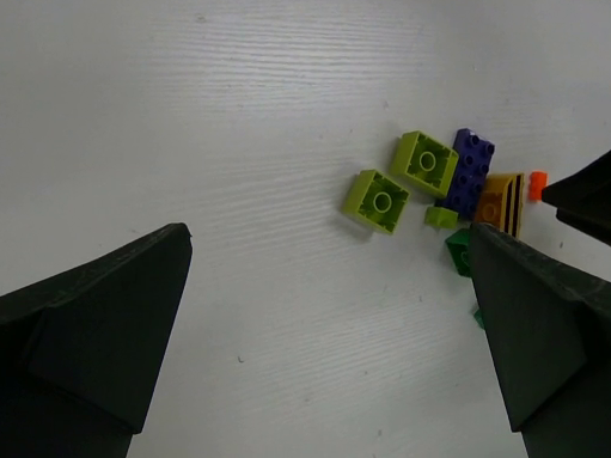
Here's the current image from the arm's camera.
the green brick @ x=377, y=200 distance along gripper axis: 10.4 cm.
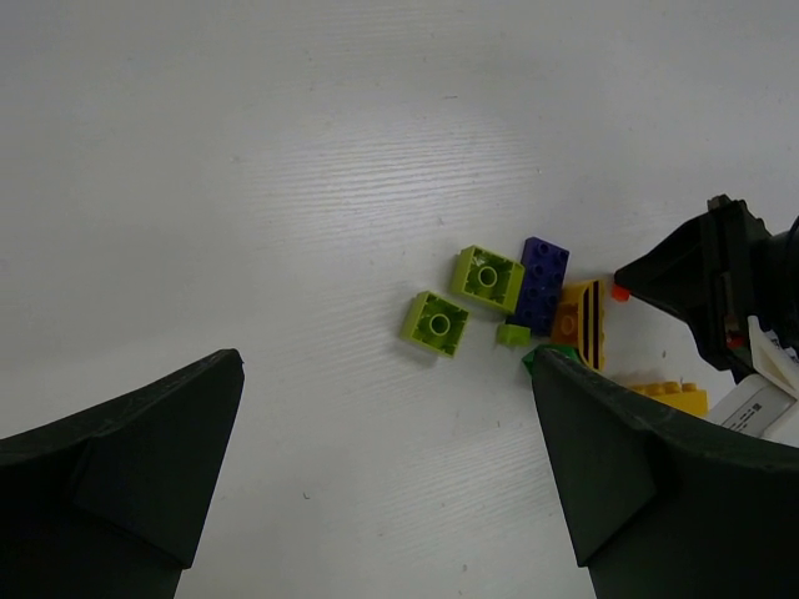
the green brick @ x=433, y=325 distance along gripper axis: 10.2 cm.
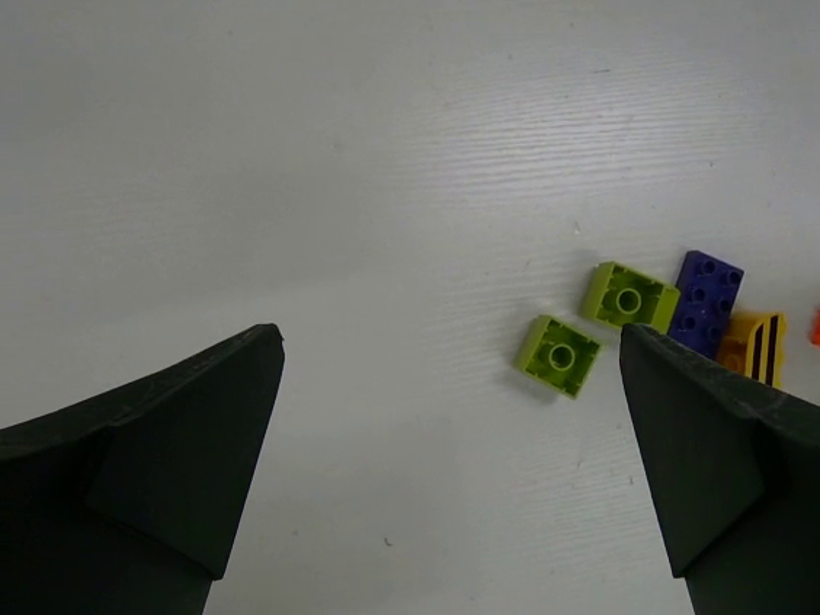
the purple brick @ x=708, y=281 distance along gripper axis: 10.9 cm.
